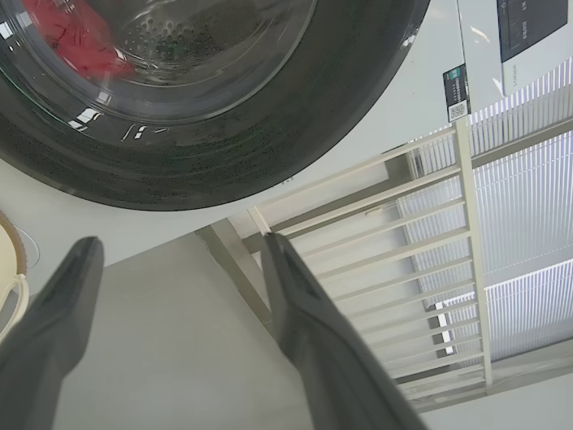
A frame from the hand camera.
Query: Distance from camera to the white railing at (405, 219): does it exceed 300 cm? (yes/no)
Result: no
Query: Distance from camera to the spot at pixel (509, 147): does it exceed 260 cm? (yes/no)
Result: no
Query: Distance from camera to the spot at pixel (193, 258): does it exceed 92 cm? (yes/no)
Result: yes
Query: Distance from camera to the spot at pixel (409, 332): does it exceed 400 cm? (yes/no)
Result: no
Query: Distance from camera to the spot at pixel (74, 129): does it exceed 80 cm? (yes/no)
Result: no
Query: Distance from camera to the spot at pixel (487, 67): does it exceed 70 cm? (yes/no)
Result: no
